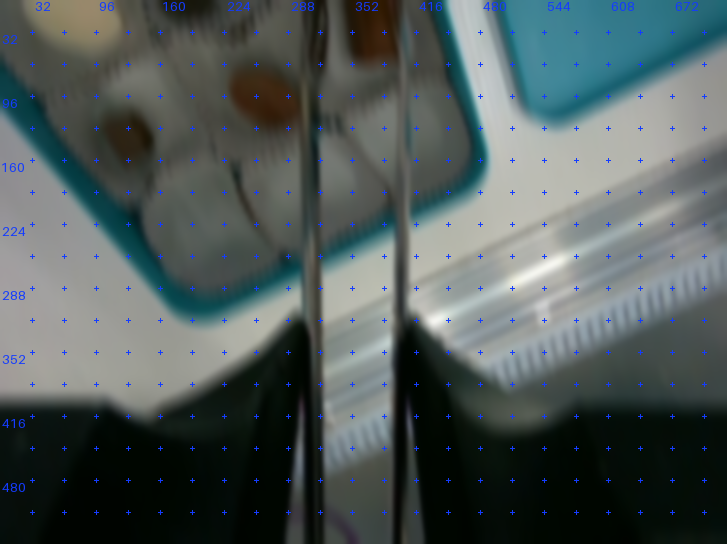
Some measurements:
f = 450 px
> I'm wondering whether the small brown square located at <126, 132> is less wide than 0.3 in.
no
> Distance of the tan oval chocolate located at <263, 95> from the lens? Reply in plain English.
The camera depth at the tan oval chocolate located at <263, 95> is 9 in.
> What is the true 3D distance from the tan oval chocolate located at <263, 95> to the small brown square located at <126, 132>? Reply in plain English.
The actual distance between the tan oval chocolate located at <263, 95> and the small brown square located at <126, 132> is close to 3 in.
